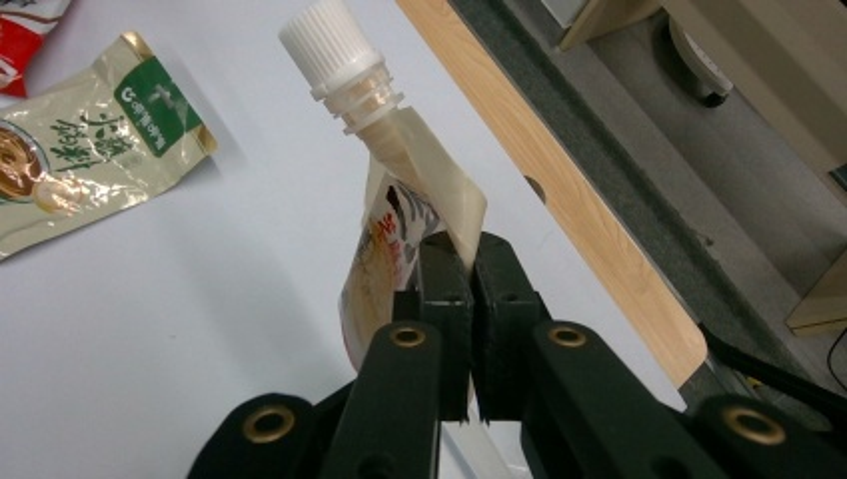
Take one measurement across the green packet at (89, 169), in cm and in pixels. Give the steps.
Real span: about 11.0 cm
Endpoints: (42, 94), (115, 211)
Span in pixels = sqrt((115 - 42)^2 + (211 - 94)^2) = 138 px
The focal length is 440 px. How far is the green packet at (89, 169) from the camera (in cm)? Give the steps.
Distance from the camera = focal length * real span / span in pixels = 440 * 11.0 / 138 = 35.1 cm
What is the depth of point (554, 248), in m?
0.429
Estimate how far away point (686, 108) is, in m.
1.575
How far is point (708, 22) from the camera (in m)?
1.147
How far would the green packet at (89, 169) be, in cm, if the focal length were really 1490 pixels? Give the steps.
Distance from the camera = focal length * real span / span in pixels = 1490 * 11.0 / 138 = 118.8 cm
